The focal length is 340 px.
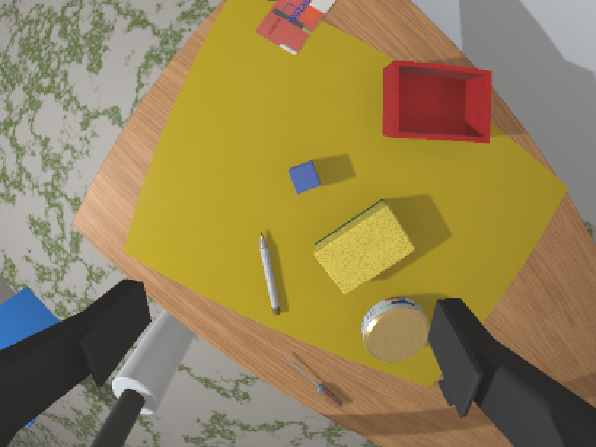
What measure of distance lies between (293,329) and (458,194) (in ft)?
0.89

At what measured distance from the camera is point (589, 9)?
0.982ft

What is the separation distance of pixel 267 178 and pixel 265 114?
0.07 m

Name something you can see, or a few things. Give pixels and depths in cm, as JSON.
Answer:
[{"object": "block", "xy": [305, 176], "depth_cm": 34.7}, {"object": "card", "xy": [296, 13], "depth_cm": 31.8}, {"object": "bin", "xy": [436, 102], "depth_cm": 33.5}, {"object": "can", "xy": [395, 329], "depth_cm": 38.5}, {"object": "screwdriver", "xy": [322, 389], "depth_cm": 44.9}, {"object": "sponge", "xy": [363, 246], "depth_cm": 35.7}]

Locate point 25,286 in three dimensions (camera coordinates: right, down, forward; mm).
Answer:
(-1269, 288, 1196)

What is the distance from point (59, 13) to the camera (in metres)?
0.85

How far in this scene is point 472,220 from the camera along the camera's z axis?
0.38 m

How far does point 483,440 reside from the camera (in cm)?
50.3

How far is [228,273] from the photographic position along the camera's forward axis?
0.41m

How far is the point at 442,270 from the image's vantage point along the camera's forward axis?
1.300 ft

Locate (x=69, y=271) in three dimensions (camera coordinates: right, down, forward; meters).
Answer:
(-0.929, 0.194, 1.146)

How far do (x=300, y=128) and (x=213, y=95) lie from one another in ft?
0.35

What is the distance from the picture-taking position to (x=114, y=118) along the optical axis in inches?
37.88

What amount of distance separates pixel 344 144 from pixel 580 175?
84.0 cm

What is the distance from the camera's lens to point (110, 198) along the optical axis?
39.5cm
